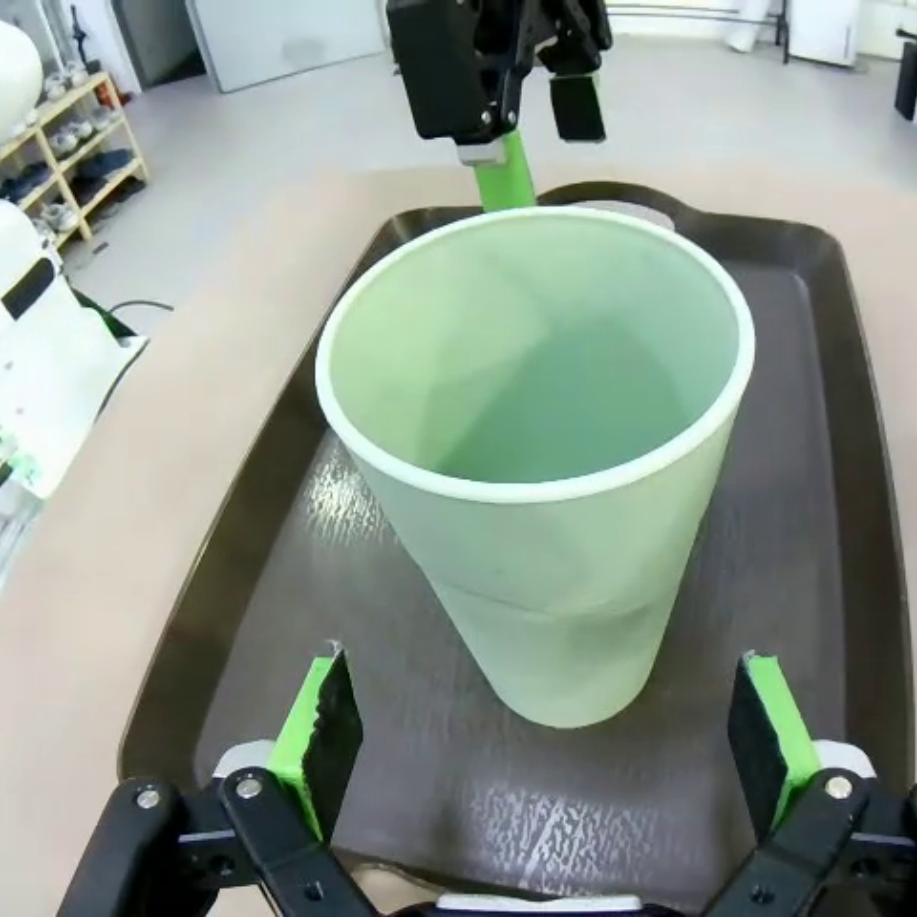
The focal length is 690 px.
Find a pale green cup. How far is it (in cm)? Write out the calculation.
Location: (535, 371)
Opposite edges: (451, 225), (677, 586)
Apparent size = sqrt((677 - 451)**2 + (586 - 225)**2) = 426 px
Real size ~ 10.0 cm
Distance = focal length * real size / apparent size = 690 * 10.0 / 426 = 16.2 cm
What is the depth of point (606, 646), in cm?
16.8
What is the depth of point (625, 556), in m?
0.129
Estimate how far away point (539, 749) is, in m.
0.232
